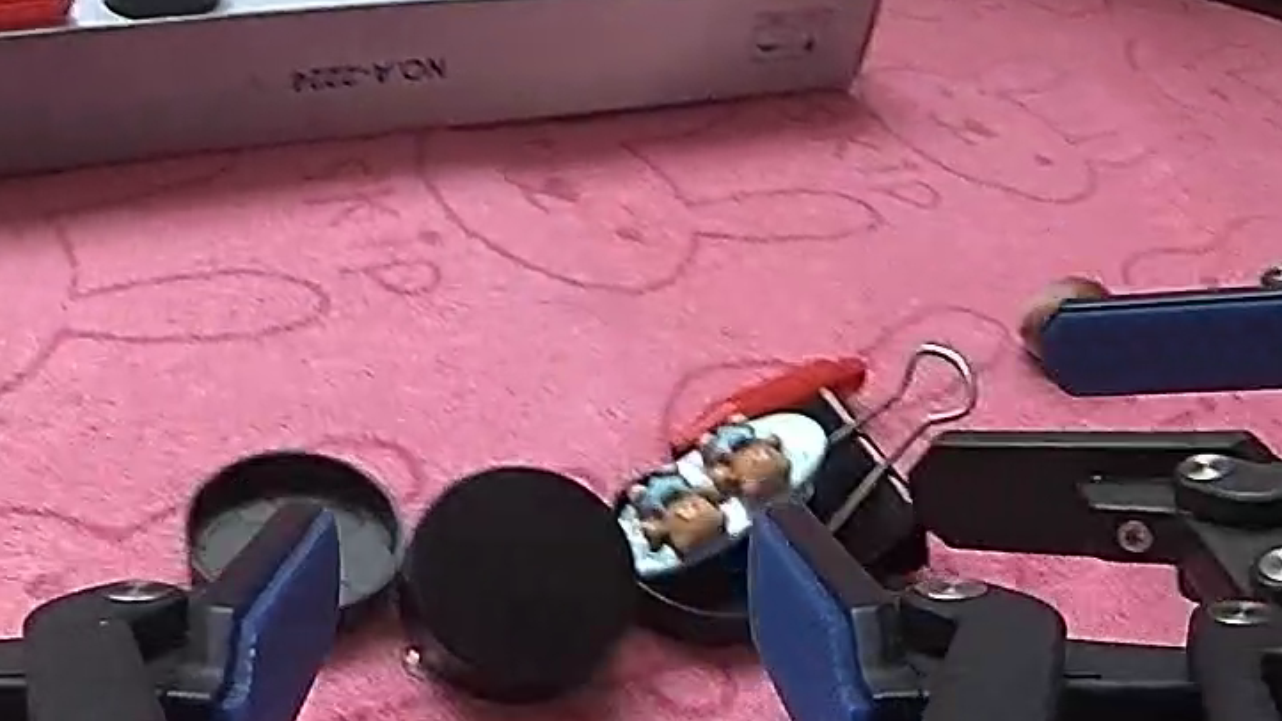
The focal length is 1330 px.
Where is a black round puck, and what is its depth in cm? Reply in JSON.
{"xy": [517, 562], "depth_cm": 18.5}
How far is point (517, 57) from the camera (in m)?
0.319
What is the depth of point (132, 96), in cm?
27.7
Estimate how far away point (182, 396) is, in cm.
22.5
